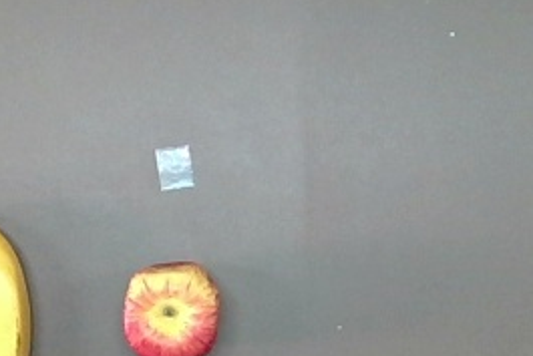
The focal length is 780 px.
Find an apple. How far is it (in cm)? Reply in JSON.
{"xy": [173, 298], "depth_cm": 50.1}
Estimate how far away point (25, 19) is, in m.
0.555
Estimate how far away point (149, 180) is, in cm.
55.7
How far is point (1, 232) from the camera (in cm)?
56.3
